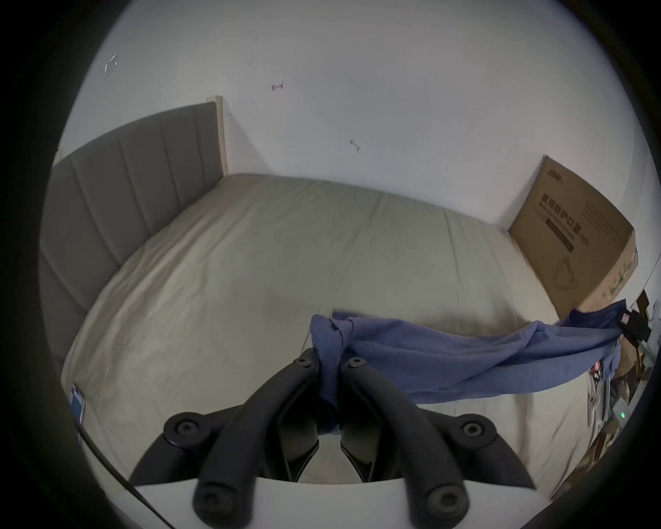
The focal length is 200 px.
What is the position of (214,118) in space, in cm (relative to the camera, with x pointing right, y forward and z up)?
(-48.6, 56.4, 60.9)

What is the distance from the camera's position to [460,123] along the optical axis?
0.519m

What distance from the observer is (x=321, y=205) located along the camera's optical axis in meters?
0.614

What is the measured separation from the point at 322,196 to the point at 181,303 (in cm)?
54.4

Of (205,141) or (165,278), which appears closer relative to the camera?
(165,278)

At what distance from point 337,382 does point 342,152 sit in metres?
0.811

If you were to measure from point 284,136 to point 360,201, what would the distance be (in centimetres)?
43.1

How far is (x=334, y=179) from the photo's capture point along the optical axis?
79.5cm

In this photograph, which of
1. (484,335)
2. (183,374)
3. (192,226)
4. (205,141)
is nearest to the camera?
(183,374)

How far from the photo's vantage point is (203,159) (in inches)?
23.43

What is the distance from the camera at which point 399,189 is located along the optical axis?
77.6 cm

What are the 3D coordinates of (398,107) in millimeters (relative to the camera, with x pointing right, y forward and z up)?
(251, 544, 586)

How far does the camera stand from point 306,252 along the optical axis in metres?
0.444

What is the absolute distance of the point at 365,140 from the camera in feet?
2.168

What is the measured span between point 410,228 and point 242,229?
49.5 centimetres

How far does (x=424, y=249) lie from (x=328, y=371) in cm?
50.5

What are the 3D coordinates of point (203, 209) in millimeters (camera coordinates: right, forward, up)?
(-426, 547, 185)

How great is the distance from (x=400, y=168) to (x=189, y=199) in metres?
0.848

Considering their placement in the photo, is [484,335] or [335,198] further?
[335,198]

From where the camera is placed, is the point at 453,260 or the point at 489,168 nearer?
the point at 453,260

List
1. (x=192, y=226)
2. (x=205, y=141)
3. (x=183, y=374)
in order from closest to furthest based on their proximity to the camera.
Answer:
(x=183, y=374) → (x=192, y=226) → (x=205, y=141)

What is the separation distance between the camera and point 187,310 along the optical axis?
0.977 feet

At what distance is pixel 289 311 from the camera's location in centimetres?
33.2
